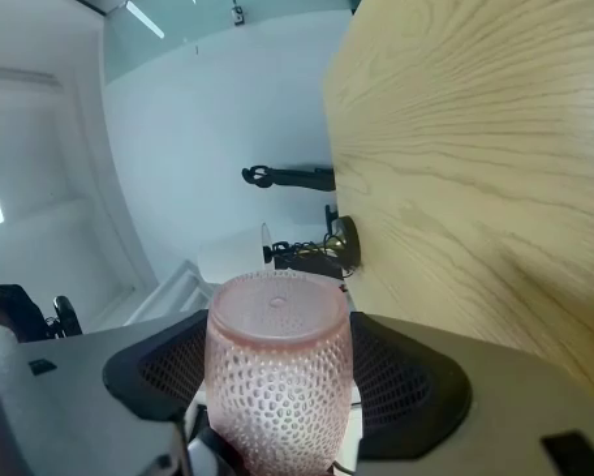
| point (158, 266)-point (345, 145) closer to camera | Point (345, 145) |
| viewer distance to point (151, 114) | 3.9ft |
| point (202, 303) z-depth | 6.3ft |
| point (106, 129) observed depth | 4.0ft |
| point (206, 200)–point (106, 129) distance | 4.3ft |
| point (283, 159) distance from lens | 4.6ft |
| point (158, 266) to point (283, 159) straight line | 5.5ft |
